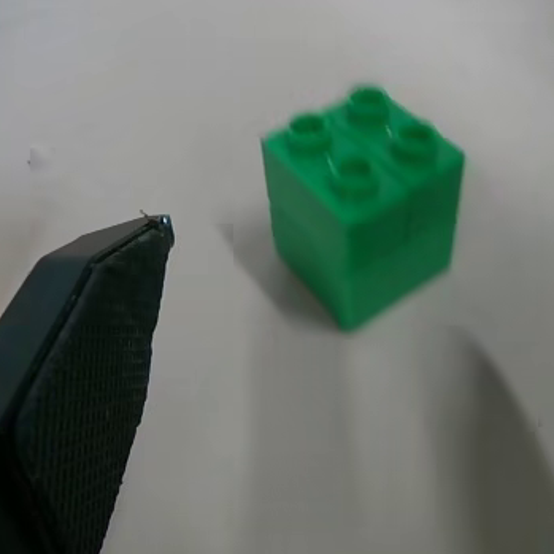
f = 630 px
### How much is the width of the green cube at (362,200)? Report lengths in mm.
47 millimeters

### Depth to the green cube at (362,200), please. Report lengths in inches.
4.8 inches

